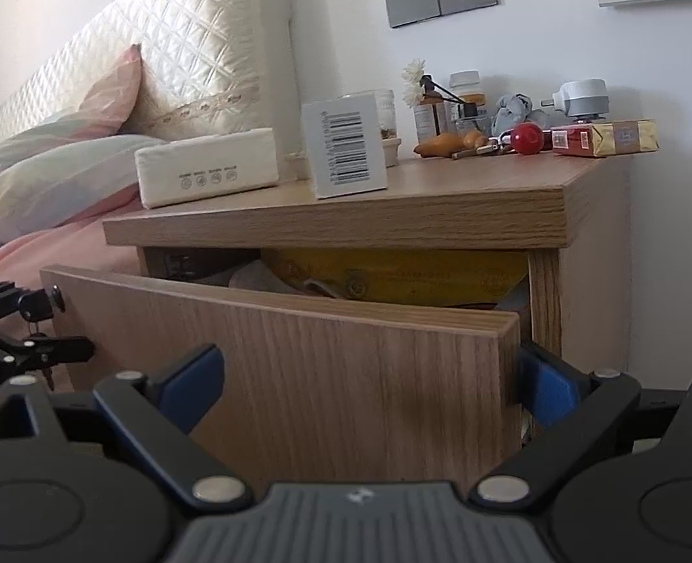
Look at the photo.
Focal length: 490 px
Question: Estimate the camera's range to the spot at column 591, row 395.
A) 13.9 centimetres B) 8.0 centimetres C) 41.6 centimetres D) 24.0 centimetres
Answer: B

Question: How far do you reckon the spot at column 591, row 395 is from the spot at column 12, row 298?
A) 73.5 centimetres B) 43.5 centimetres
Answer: B

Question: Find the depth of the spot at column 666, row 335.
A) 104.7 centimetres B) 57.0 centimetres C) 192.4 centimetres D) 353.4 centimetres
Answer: B

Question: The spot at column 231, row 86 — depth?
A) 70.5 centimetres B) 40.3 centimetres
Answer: A

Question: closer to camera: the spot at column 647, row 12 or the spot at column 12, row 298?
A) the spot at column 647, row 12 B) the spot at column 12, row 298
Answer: B

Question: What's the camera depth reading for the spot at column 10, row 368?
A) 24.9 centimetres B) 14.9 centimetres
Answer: A

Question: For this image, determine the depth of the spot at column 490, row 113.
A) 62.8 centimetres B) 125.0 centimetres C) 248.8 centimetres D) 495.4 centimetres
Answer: A

